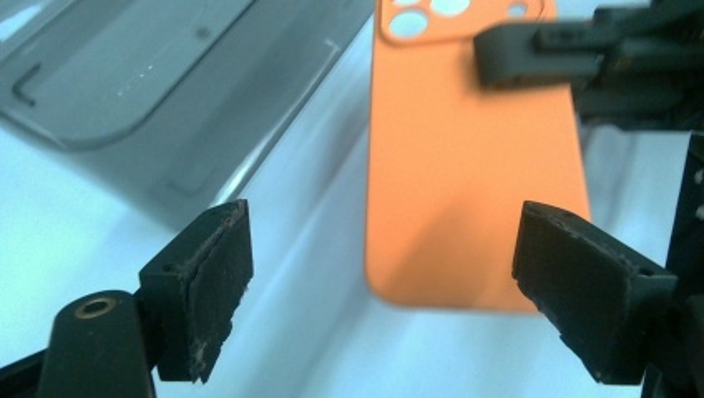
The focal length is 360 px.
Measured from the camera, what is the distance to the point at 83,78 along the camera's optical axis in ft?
0.697

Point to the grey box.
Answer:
(125, 83)

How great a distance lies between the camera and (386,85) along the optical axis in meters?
0.146

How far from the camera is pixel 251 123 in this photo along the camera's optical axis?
213 mm

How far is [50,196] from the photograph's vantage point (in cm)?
18.7

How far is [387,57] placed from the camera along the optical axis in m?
0.151

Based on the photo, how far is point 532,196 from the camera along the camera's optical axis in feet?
0.414

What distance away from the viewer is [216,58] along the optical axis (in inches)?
8.91

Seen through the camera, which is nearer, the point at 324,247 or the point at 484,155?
the point at 484,155

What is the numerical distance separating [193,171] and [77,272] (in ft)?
0.242

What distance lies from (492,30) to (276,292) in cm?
15.1

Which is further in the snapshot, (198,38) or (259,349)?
(198,38)

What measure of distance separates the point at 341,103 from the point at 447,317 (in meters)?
0.139

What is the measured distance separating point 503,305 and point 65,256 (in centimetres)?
20.1

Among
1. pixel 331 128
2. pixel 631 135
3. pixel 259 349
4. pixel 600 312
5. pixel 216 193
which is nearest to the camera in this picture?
pixel 600 312

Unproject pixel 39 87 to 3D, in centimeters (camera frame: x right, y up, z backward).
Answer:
(-18.2, 6.5, -20.8)

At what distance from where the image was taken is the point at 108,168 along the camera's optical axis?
19.5cm

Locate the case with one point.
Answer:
(474, 166)

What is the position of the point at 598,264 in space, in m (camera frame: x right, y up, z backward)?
(0.047, -0.012, -0.068)
